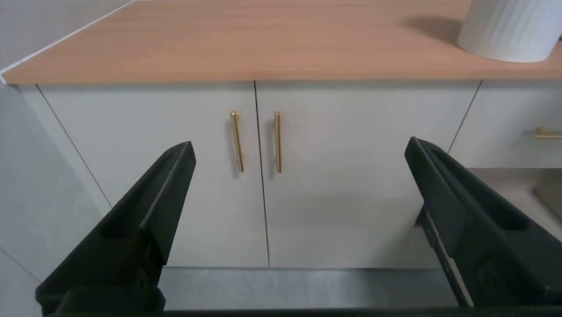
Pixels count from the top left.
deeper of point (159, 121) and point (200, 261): point (200, 261)
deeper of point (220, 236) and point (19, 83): point (220, 236)
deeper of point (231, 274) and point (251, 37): point (231, 274)
